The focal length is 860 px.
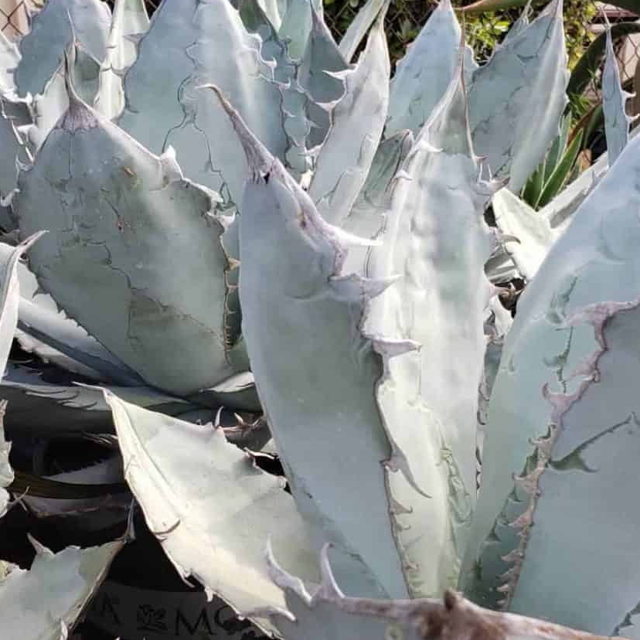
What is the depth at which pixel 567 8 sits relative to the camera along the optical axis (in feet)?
11.3

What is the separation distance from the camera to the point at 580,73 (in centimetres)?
144

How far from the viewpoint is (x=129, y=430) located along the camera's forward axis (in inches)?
16.8

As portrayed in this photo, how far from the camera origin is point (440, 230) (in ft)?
1.42

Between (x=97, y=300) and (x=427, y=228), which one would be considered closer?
(x=427, y=228)

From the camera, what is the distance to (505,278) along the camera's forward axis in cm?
75

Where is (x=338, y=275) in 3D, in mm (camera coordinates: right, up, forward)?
(7, 17, 332)

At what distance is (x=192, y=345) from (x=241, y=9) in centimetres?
41

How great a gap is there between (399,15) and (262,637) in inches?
122

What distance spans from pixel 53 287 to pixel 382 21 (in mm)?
329

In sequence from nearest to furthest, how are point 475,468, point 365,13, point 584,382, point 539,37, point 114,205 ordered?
point 584,382, point 475,468, point 114,205, point 539,37, point 365,13

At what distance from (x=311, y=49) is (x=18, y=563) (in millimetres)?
496

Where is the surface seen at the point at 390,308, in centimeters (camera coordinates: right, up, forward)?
(3, 1, 41)

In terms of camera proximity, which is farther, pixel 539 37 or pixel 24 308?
pixel 539 37

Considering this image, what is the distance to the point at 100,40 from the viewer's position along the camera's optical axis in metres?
0.81

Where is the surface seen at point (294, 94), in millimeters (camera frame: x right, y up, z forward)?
(-22, 193, 741)

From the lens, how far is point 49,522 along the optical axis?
61 centimetres

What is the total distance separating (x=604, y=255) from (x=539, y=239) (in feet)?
0.88

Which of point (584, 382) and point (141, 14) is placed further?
point (141, 14)

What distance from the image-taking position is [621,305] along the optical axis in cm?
29

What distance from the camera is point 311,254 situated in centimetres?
33

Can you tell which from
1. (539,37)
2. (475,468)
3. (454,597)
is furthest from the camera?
(539,37)

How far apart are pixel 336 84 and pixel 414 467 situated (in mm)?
494
